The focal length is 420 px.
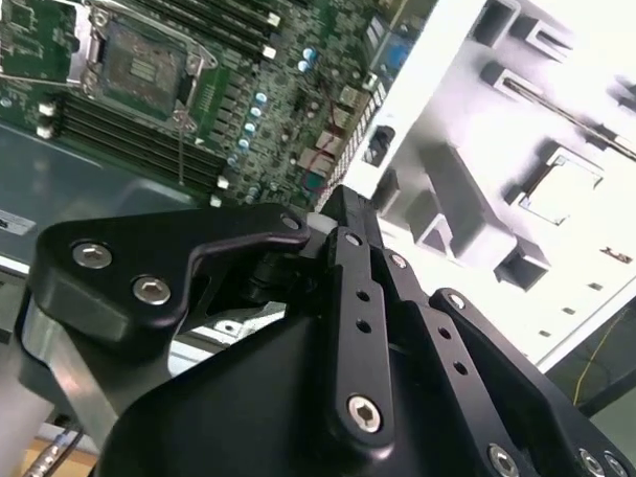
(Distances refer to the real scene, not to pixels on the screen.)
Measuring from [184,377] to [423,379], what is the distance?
0.049m

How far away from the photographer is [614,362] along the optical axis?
1.645 metres

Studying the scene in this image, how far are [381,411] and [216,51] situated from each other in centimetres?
31.0

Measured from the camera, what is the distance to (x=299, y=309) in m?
0.112

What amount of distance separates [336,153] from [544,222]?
8.60 inches

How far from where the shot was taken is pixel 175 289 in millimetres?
76

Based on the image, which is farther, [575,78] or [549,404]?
[575,78]

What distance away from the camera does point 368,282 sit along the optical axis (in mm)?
102

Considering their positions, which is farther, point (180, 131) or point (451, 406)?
point (180, 131)

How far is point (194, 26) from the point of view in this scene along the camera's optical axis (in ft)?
0.985

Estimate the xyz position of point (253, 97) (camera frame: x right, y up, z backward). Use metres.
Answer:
(-0.051, 0.112, -0.329)

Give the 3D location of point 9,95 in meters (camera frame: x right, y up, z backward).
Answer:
(-0.253, 0.117, -0.336)

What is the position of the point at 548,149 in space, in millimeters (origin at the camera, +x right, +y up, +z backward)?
(198, 77, -351)

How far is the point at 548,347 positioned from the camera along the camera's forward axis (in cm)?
48.9

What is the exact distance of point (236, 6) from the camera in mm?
293

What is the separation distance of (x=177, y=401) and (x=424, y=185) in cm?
34.4

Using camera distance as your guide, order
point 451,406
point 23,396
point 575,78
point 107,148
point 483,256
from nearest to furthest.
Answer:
point 451,406 → point 483,256 → point 575,78 → point 107,148 → point 23,396

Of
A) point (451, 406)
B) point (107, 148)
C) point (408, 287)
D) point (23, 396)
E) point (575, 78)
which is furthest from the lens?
point (23, 396)

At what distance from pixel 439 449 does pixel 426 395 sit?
12 millimetres

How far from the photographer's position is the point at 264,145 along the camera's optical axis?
351 millimetres

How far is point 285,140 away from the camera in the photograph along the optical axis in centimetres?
34.7

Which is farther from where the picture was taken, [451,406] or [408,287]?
[408,287]

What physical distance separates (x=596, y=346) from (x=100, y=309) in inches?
76.11
